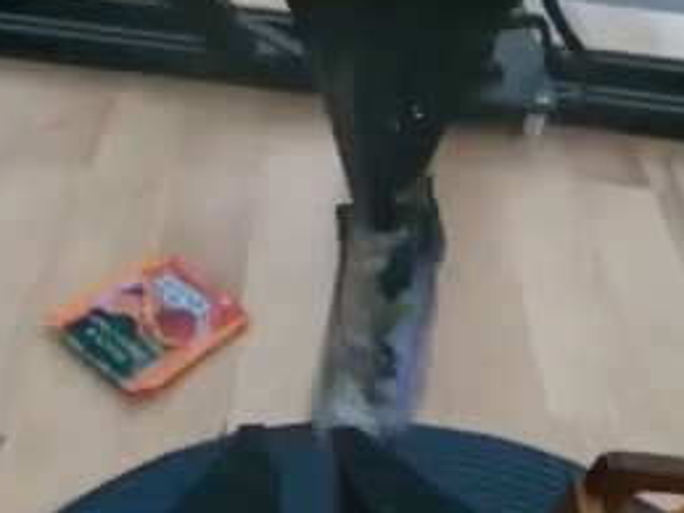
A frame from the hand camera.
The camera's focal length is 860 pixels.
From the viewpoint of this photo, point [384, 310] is 218 mm away.
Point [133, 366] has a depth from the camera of 363 mm.
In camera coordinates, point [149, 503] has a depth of 314 mm.
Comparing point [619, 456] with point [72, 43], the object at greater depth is point [72, 43].
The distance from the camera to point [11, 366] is 356 mm.
